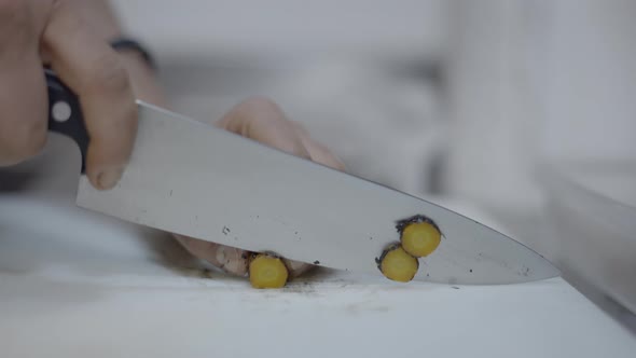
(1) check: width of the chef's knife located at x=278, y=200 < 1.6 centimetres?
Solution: no
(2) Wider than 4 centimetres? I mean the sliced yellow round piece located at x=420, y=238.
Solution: no
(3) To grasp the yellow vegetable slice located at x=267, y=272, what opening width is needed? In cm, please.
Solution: 1.6
